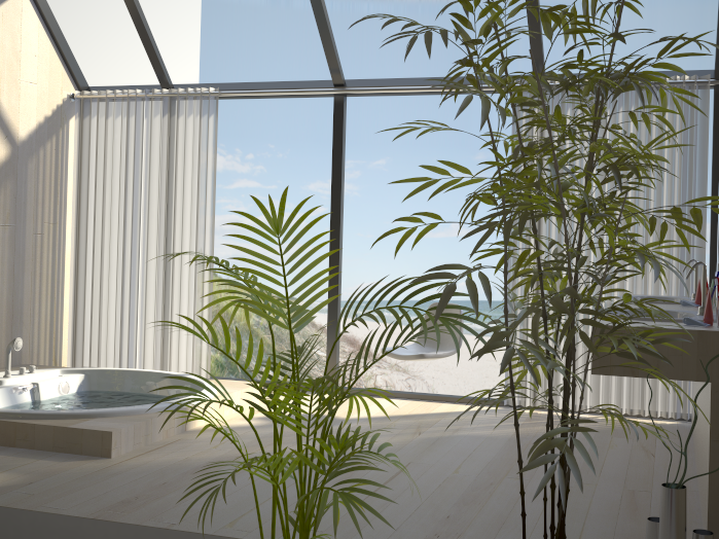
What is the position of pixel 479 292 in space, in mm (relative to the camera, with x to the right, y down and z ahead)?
(2159, 411, 16274)

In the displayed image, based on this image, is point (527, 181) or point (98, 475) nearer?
point (527, 181)

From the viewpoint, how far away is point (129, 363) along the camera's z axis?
21.9 ft

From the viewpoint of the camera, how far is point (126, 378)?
6067 millimetres

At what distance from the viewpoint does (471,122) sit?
638 inches

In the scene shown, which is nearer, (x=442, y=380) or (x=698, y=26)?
(x=698, y=26)

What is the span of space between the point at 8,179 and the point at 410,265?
10728mm

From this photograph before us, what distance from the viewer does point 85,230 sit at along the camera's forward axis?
684cm

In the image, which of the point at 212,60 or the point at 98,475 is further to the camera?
the point at 212,60

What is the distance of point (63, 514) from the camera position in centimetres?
345

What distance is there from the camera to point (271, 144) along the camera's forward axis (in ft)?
52.8

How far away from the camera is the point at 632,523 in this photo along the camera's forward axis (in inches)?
137

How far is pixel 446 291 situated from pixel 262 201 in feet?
47.1

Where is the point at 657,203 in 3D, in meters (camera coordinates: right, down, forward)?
(1.82, -0.40, 5.48)

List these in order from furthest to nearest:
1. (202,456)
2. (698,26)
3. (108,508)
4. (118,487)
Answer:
(698,26) > (202,456) > (118,487) > (108,508)

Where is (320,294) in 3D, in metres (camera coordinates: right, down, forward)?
(-0.10, 0.06, 2.27)

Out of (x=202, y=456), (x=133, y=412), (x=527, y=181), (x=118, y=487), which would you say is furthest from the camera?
(x=133, y=412)

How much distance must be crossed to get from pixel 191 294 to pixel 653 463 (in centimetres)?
343

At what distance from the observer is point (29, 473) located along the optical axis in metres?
4.02

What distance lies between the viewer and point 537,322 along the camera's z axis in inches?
71.6

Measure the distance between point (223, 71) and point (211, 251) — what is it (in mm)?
9945

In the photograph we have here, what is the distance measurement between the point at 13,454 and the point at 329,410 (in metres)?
2.65

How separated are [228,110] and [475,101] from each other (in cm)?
438
